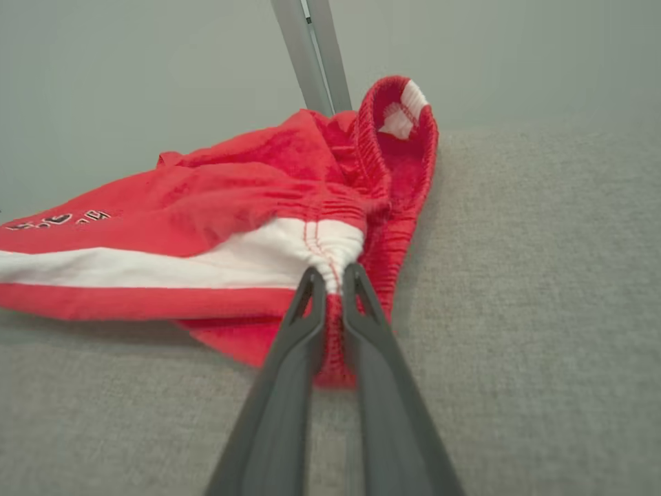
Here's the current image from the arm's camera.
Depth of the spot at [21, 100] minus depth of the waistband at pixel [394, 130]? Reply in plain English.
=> Relative to the camera, the spot at [21, 100] is deeper than the waistband at pixel [394, 130] by 42.4 cm.
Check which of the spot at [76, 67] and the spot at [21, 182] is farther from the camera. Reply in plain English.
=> Measured from the camera, the farther of the spot at [76, 67] and the spot at [21, 182] is the spot at [21, 182].
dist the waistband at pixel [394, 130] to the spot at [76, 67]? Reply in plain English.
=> Between the waistband at pixel [394, 130] and the spot at [76, 67], the distance is 64.4 cm.
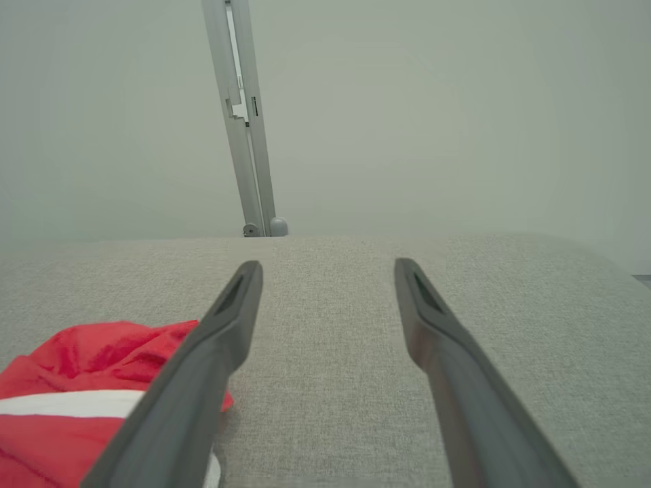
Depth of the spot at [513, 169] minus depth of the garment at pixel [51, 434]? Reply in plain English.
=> Relative to the camera, the spot at [513, 169] is deeper than the garment at pixel [51, 434] by 52.5 cm.
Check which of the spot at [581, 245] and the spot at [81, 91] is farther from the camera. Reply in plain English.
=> Measured from the camera, the farther of the spot at [581, 245] and the spot at [81, 91] is the spot at [81, 91].
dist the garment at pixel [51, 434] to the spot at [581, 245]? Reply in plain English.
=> Between the garment at pixel [51, 434] and the spot at [581, 245], the distance is 55.0 cm.
